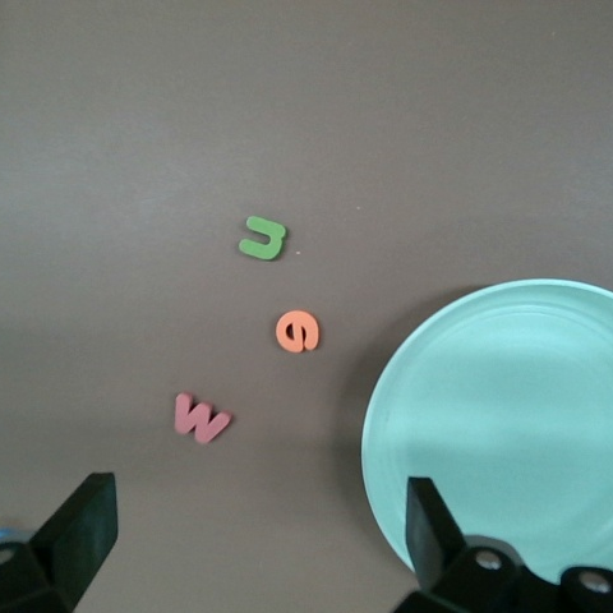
(1) Compute the lateral displacement of the plate at [538, 422] from the center of the fingertips.
[A] 158 millimetres to the left
[B] 158 millimetres to the right
Solution: B
(2) Along the approach direction, how far is the plate at [538, 422] past the fingertips?
[A] 131 millimetres
[B] 221 millimetres
[C] 371 millimetres
[D] 78 millimetres
Solution: A
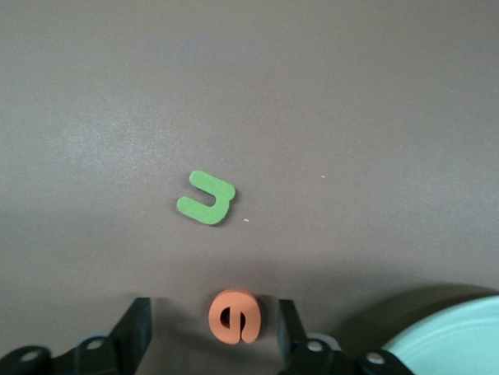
(3) Compute the lateral displacement of the green plate at [450, 347] from the center of the fingertips.
[A] 112 millimetres to the left
[B] 112 millimetres to the right
Solution: B
